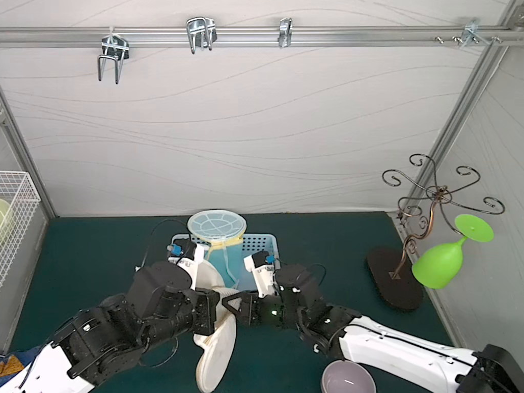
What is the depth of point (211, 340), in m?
0.670
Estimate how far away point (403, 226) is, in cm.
124.4
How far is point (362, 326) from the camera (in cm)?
57.3
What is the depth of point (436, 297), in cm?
108.6
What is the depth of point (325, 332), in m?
0.617
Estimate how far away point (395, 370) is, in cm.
53.4
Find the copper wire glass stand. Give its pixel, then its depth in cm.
(395, 276), 105.6 cm
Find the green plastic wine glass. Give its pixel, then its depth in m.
(439, 264), 0.815 m
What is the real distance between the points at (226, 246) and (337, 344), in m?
0.489
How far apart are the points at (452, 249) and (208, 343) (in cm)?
56.2
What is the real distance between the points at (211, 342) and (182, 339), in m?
0.141
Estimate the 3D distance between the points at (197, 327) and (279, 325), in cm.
19.7
